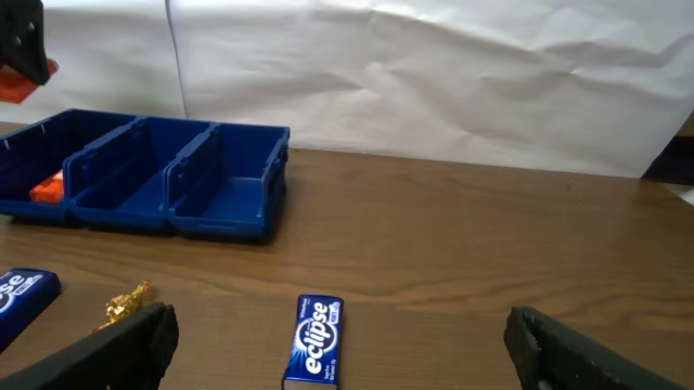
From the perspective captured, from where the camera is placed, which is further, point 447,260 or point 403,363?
point 447,260

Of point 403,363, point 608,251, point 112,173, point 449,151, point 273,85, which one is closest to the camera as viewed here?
point 403,363

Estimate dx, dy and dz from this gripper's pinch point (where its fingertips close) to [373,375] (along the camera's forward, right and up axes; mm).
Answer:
(165, 21, -102)

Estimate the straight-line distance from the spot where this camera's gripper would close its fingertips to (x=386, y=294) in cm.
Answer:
24.9

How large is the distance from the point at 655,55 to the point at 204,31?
657 millimetres

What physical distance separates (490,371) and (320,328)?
13.7 centimetres

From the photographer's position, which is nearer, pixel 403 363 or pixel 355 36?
pixel 403 363

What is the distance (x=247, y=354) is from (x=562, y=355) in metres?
0.246

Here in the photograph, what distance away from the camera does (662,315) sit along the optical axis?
344 mm

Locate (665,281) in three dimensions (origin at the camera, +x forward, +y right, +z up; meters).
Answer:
(0.390, 0.354, -0.092)

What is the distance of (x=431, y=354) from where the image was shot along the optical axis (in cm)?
28.4

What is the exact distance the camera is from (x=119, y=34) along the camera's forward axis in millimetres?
523

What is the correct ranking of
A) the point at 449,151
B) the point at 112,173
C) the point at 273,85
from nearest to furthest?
the point at 112,173 → the point at 273,85 → the point at 449,151

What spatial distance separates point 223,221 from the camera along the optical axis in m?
0.359

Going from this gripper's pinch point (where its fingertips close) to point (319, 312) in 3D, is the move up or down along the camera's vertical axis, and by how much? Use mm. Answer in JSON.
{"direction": "down", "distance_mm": 60}

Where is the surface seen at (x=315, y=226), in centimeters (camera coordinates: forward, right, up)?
(42.4, -3.6, -3.4)

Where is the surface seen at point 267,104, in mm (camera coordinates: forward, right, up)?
(568, -124, 151)

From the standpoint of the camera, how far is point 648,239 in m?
0.460

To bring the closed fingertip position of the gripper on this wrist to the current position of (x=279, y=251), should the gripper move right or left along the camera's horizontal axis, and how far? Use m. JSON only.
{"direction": "left", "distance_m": 0.070}

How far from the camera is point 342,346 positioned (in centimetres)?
28.4

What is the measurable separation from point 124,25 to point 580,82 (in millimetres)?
688

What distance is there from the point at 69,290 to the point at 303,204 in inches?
10.00

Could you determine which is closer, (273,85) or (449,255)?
(449,255)

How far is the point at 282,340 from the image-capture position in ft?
0.932

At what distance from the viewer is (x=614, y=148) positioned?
59.5 centimetres

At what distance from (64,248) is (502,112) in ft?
1.983

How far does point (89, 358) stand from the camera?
0.220ft
